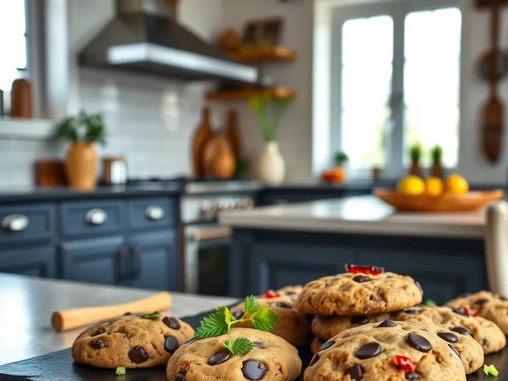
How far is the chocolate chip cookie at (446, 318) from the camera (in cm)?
80.1
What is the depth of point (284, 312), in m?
0.81
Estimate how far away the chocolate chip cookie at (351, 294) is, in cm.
73.9
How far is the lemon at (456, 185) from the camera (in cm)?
252.5
